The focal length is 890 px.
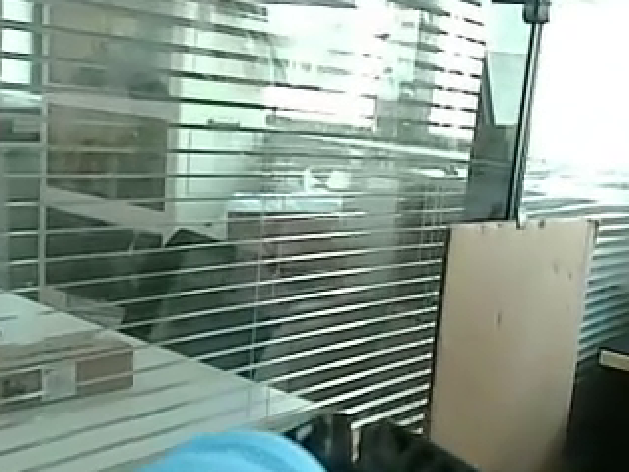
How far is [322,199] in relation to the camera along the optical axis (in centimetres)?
101.7

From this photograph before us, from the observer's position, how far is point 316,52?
0.98 m

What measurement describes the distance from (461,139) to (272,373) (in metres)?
0.42

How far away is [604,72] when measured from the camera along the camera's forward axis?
1.46m

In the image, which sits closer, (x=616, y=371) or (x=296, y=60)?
(x=296, y=60)

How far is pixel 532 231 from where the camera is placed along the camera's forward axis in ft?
4.39

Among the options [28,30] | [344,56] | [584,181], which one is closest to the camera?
[28,30]

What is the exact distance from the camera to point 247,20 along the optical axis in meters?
0.91

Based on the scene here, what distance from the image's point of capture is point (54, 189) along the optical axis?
0.79 metres

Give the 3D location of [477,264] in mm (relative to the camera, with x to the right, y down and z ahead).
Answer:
(226, 39, 1230)

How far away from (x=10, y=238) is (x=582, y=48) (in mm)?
969

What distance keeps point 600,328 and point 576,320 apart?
104 mm

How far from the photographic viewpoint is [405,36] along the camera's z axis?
1.08 metres

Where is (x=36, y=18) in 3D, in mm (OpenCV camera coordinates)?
(-218, -170, 754)

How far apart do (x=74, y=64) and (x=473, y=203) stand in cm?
62.0

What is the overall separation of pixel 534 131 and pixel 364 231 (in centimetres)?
39.8

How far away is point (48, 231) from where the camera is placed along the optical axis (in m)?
0.79

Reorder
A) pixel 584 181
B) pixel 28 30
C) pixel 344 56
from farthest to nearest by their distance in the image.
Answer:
pixel 584 181 > pixel 344 56 > pixel 28 30

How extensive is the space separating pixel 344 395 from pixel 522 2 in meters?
0.60

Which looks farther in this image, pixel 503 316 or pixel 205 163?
pixel 503 316

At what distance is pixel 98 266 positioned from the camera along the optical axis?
0.83 meters

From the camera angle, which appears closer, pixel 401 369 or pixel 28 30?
pixel 28 30

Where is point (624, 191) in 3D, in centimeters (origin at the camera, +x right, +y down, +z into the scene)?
(55.8, -8.2, 157.9)
